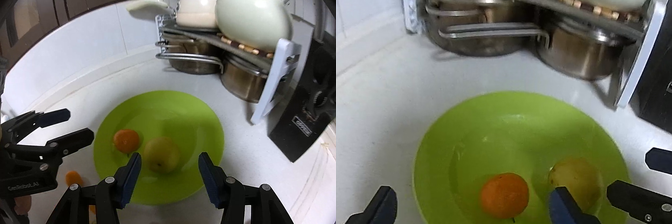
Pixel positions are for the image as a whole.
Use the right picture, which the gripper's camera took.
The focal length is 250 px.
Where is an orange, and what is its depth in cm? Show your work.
Location: (504, 195)
Edge pixels: (503, 219), (504, 173)
Size in pixels = √((504 - 503)² + (219 - 173)²) = 46 px
Real size ≈ 3.8 cm
Depth = focal length × real size / size in pixels = 250 × 3.8 / 46 = 20.7 cm
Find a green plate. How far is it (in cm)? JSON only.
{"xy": [435, 142], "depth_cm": 25.4}
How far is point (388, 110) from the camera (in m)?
0.312
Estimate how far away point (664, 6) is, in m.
0.197
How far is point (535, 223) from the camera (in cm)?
20.7
